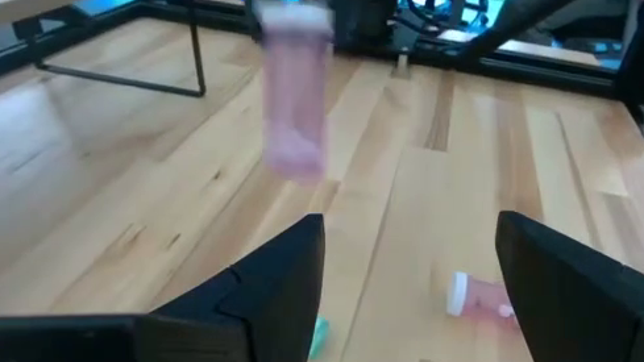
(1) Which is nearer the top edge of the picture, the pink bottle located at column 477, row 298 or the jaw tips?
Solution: The jaw tips.
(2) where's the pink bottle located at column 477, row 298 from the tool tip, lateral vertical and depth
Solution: Right by 59 mm, down by 128 mm, forward by 137 mm.
